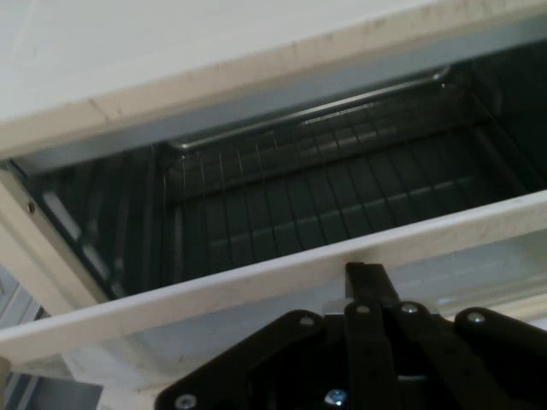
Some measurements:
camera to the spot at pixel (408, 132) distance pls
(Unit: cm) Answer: About 60.9 centimeters.
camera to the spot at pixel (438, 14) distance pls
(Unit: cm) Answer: About 23.6 centimeters.
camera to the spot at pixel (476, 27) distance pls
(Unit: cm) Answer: About 24.3 centimeters.
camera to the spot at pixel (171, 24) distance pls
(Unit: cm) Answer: About 28.3 centimeters.
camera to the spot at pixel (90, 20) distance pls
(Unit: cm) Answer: About 31.5 centimeters.
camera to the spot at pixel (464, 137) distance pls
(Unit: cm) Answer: About 58.6 centimeters.
